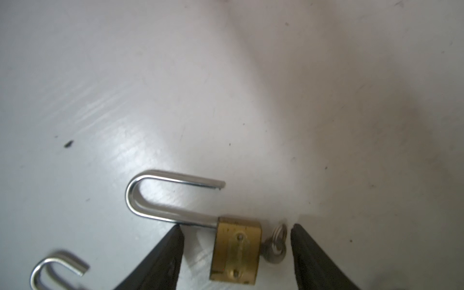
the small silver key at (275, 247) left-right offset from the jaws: right by 2.4 centimetres
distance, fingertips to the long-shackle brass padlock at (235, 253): 0.9 centimetres
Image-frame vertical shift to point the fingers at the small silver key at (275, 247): down
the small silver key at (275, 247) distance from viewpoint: 9.9 centimetres
